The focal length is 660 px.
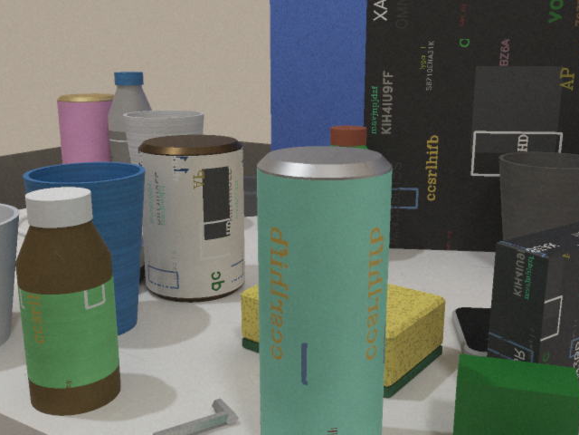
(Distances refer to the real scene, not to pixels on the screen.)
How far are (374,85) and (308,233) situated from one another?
0.340 meters

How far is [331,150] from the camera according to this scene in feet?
0.875

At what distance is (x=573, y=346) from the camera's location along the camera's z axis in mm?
309

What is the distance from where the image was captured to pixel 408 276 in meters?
0.515

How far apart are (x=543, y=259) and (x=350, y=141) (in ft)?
0.863

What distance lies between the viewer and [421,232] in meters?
0.579

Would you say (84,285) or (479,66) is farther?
(479,66)

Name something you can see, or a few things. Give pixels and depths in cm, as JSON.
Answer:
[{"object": "box", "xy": [564, 301], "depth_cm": 29.7}, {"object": "hex key", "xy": [204, 422], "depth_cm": 30.7}, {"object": "bottle", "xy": [67, 305], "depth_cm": 30.8}]

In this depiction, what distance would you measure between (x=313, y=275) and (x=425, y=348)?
146mm

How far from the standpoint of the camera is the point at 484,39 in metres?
0.533

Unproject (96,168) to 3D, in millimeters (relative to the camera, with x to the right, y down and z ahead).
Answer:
(-128, -33, 435)

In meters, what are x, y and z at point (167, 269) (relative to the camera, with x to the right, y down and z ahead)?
(-0.085, 0.036, 0.456)

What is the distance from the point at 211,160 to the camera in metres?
0.439

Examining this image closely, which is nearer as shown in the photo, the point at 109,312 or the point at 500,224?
the point at 109,312

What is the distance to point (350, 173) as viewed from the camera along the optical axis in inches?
9.25

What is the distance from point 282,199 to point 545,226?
30.7cm

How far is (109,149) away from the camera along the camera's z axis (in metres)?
0.730

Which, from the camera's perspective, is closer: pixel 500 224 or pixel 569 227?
pixel 569 227
